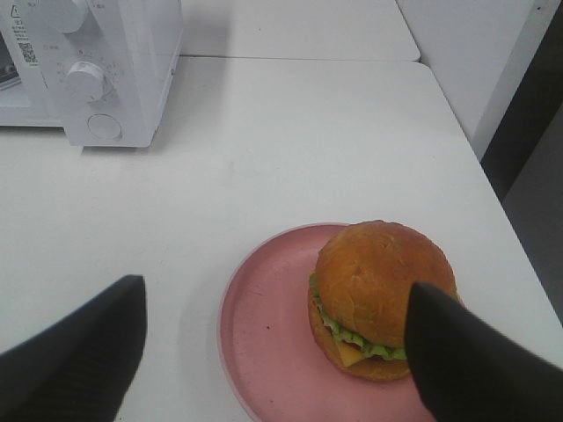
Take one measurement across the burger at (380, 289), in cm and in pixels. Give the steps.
Physical size ≈ 12.0 cm
Edges: (331, 362), (419, 233)
Apparent size = √((419 − 331)² + (362 − 233)²) = 156 px
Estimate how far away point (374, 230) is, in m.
0.328
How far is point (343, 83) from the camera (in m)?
0.641
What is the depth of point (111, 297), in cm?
9.9
